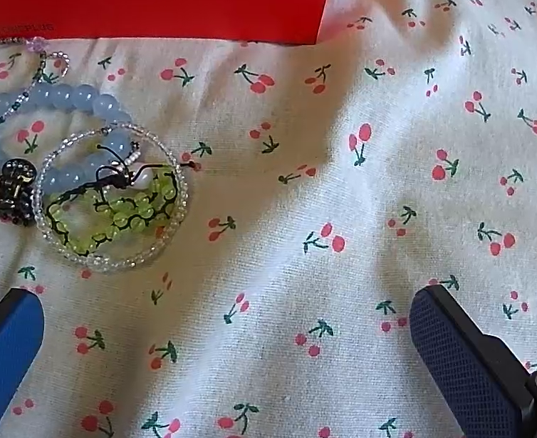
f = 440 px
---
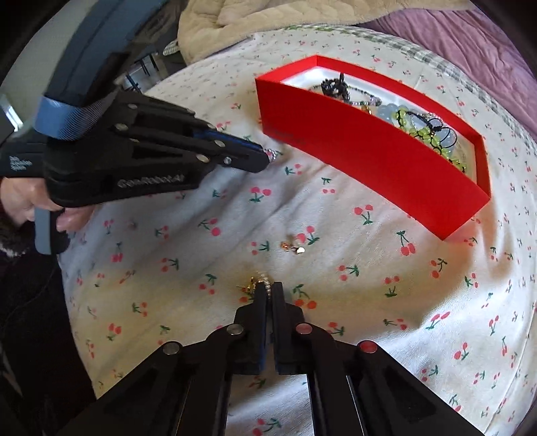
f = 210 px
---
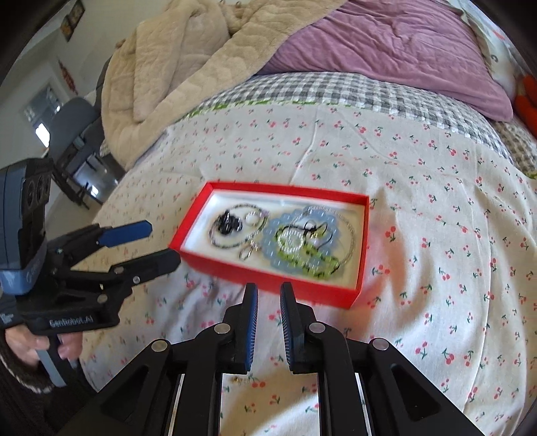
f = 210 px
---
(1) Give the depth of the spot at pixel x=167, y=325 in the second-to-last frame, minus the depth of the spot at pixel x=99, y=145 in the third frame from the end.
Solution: -6.3 cm
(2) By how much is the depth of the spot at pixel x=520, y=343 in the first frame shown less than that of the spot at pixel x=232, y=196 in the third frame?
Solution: 7.3 cm
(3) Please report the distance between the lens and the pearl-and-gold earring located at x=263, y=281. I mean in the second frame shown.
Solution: 11.8 cm
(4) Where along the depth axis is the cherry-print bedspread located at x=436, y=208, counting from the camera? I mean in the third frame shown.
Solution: 18.9 cm
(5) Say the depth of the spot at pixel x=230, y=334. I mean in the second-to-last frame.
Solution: 7.5 cm
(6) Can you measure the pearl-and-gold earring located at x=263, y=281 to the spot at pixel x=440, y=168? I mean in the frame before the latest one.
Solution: 12.3 cm
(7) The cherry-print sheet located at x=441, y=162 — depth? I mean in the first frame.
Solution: 18.1 cm
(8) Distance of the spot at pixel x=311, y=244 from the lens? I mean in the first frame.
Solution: 16.4 cm
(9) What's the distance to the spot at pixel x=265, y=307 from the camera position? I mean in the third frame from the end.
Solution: 15.2 cm
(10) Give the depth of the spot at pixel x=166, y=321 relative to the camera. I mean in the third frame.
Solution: 20.6 cm
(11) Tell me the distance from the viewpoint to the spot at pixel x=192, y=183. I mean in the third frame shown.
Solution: 31.3 cm
